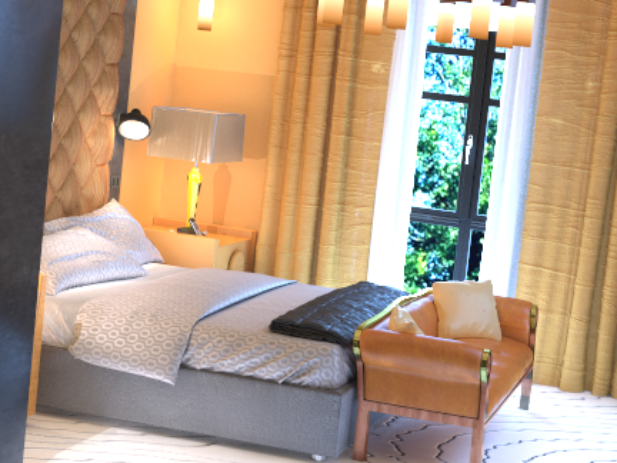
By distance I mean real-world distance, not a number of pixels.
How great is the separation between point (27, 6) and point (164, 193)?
4.20 metres

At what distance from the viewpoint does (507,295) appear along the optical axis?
7.65 meters

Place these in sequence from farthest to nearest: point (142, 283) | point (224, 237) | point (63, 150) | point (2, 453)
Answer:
point (224, 237) > point (63, 150) > point (142, 283) > point (2, 453)

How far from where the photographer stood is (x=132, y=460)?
18.0 ft

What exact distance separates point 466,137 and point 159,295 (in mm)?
2702

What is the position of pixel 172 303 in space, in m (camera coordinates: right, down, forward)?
(-0.64, 0.34, 6.06)

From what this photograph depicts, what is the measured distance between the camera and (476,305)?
22.3 feet

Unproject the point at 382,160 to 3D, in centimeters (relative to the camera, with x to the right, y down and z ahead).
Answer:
(46, -44, 782)

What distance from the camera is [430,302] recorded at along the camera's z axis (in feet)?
22.3

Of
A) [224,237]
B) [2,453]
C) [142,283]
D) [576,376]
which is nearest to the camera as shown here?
[2,453]

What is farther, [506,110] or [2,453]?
[506,110]

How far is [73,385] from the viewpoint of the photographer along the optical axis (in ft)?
19.6

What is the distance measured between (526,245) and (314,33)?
1.86m

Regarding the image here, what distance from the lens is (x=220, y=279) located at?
21.7ft

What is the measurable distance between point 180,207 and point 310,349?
300 cm

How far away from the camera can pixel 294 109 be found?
791cm

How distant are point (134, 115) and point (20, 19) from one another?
10.7 feet

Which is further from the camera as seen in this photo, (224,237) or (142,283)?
(224,237)

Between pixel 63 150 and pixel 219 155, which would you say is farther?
pixel 219 155

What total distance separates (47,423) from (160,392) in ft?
1.76

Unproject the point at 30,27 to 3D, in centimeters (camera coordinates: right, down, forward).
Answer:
(-93, -69, 434)

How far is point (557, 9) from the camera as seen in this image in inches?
292

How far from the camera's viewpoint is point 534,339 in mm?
6929
